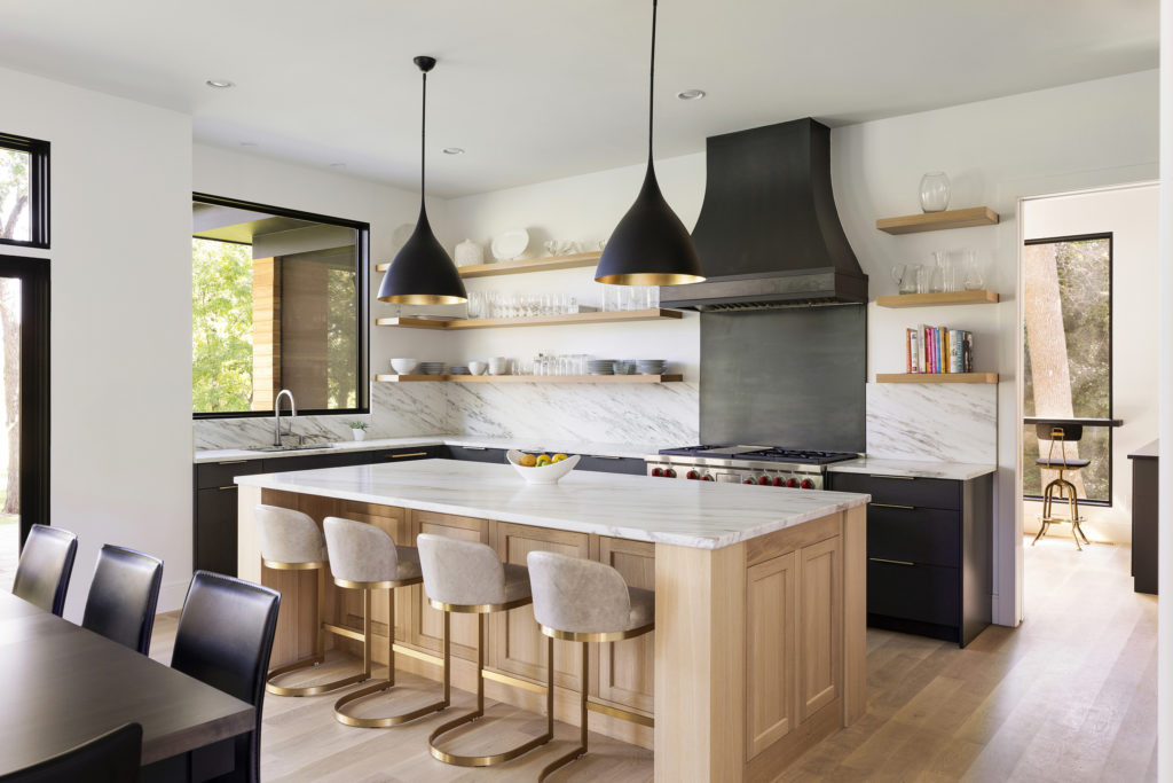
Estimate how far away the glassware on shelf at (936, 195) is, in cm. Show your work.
Edge pixels: (934, 172), (934, 212)
True size: about 21.9 cm
Size in the image = 212 - 172 = 40 px
Focal length: about 840 px
Distance from the camera = focal length * true size / size in the image = 840 * 21.9 / 40 = 459.9 cm
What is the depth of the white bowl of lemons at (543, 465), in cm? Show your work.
Edge pixels: (505, 456), (579, 462)
True size: about 31.0 cm
Size in the image = sqrt((579 - 505)^2 + (462 - 456)^2) = 74 px
Distance from the camera = focal length * true size / size in the image = 840 * 31.0 / 74 = 351.9 cm
